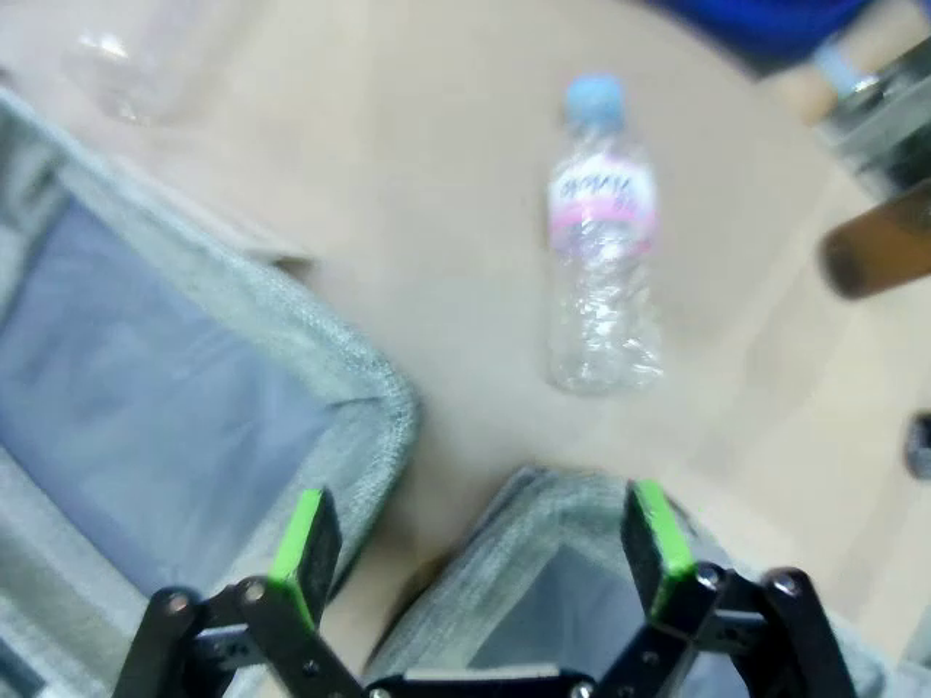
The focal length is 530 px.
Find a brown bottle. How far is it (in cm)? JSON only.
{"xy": [874, 253], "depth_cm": 25.6}
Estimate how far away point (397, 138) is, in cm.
29.0
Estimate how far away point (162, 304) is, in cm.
25.9
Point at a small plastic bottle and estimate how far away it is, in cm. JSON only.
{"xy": [602, 189], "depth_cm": 24.1}
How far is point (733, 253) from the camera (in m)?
0.300
